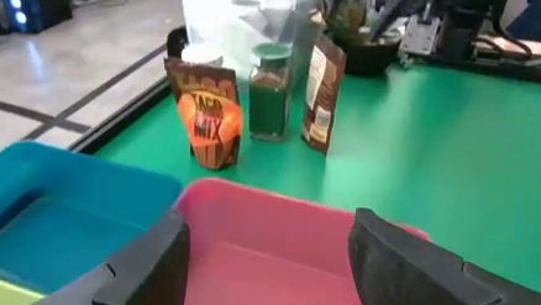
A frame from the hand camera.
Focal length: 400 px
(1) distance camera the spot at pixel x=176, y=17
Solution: About 3.323 meters.
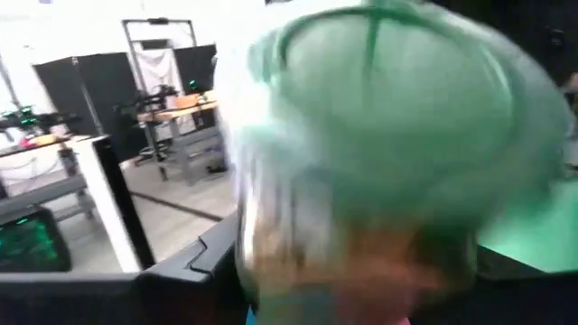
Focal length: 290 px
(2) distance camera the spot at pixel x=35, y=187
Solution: About 2.071 meters.
